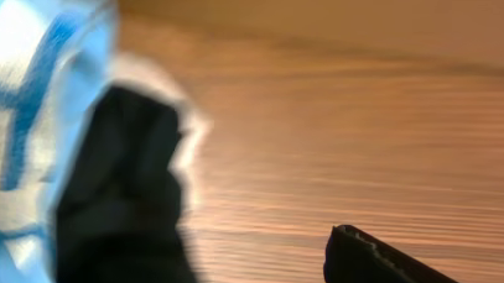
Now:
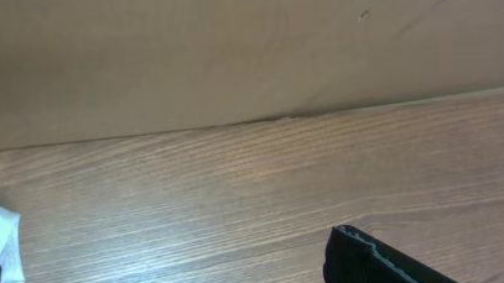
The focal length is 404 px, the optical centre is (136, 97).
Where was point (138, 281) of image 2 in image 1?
hidden
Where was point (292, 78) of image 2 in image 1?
out of view
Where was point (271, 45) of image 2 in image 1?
out of view
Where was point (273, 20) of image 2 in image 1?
out of view
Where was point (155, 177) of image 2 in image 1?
[386, 116]
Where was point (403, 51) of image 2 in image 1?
out of view
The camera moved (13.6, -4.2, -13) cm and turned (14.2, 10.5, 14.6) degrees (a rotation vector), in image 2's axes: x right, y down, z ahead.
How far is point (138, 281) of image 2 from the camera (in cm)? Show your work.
In image 1: hidden, so can't triangulate
Depth by eye ≈ 43.6 cm
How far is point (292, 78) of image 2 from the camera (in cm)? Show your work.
In image 1: out of view, so can't triangulate
Depth by eye ≈ 46.8 cm
